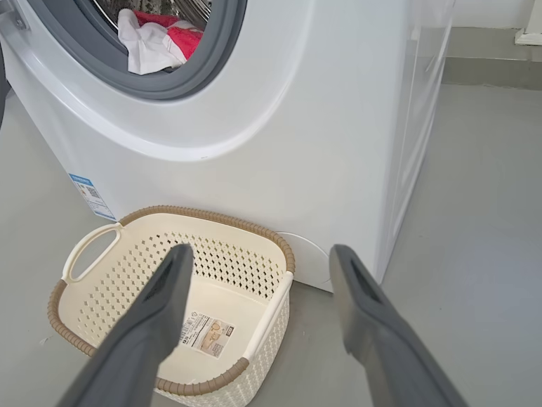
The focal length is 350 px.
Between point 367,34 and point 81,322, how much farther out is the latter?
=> That's about 17 cm.
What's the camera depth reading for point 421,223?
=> Roughly 62 cm from the viewpoint.
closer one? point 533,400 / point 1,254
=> That's point 533,400.
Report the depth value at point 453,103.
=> It's about 92 cm away.
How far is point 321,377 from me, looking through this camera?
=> 44 cm, roughly.
